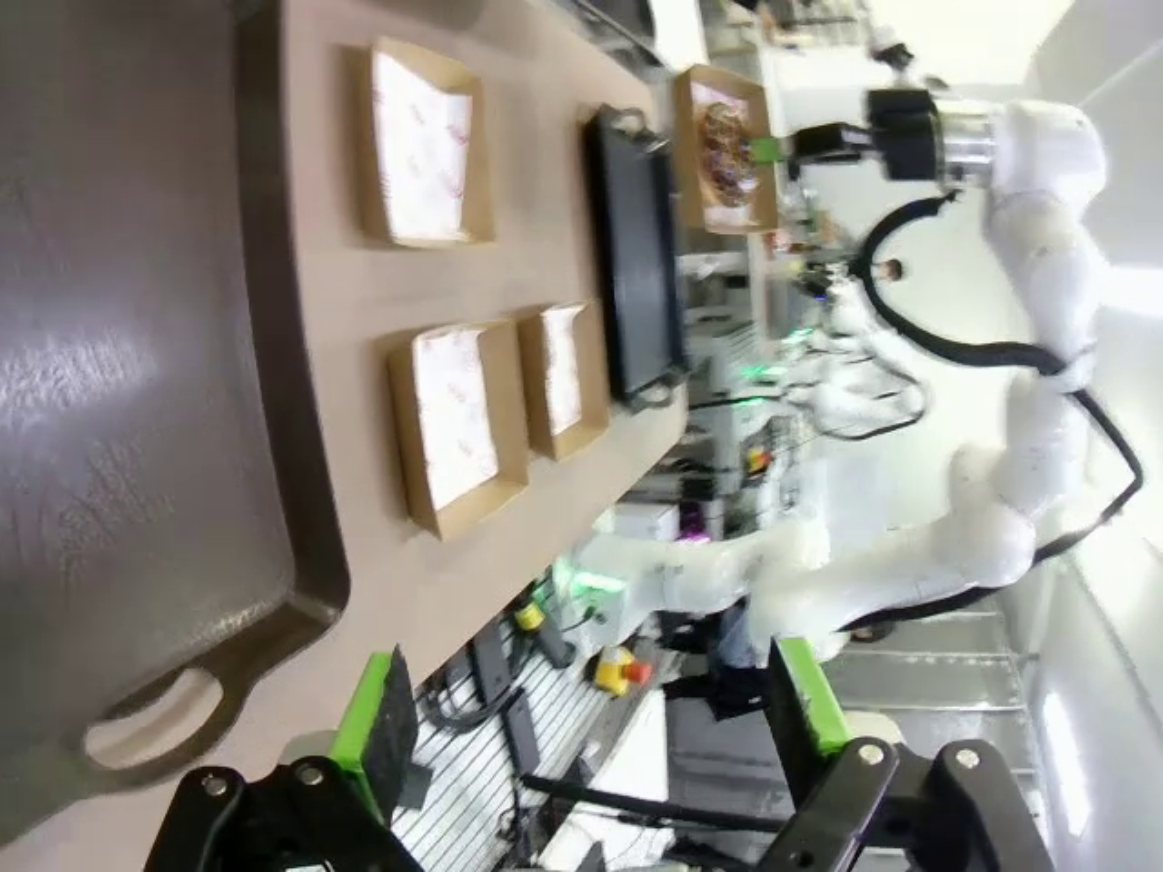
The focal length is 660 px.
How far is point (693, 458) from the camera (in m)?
2.682
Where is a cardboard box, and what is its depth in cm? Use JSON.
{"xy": [555, 440], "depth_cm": 60.1}
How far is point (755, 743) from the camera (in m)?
3.368
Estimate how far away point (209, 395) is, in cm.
29.5
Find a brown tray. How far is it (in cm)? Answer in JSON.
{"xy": [171, 544], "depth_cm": 27.3}
